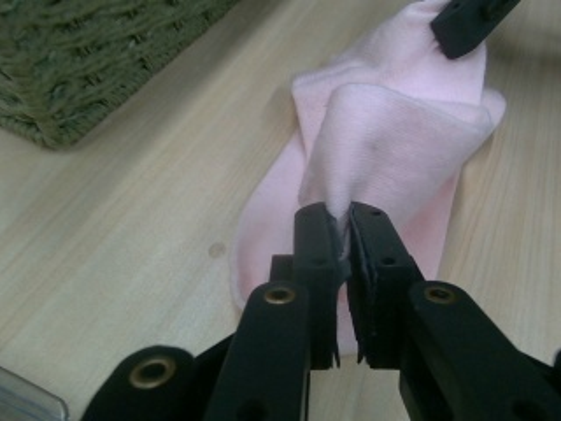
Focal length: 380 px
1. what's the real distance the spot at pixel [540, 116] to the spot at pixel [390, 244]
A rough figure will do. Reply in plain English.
Just about 0.20 meters.
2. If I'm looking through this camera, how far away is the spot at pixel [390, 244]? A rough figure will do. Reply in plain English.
Approximately 0.08 meters.
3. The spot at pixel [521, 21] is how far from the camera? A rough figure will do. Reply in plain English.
Maybe 0.28 meters.
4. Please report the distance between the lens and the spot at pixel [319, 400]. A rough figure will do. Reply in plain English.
0.12 meters from the camera.
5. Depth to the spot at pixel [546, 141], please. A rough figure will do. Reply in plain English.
Roughly 0.20 meters from the viewpoint.
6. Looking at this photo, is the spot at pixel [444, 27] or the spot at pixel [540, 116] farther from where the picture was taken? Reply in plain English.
Probably the spot at pixel [540, 116].
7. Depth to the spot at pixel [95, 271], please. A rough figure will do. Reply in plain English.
0.14 meters, roughly.
